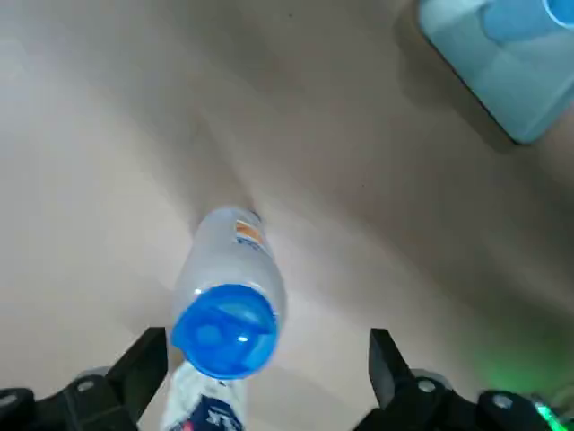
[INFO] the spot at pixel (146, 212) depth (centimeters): 43.5
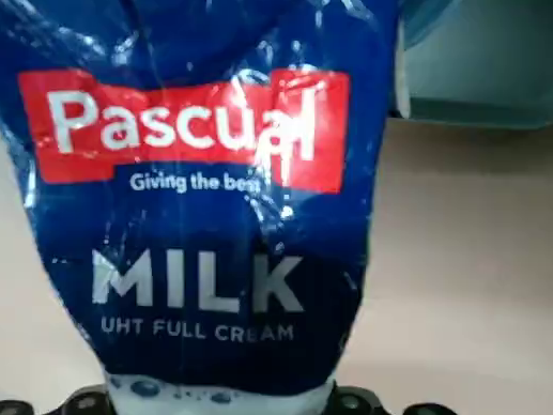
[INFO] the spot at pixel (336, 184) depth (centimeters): 7.6
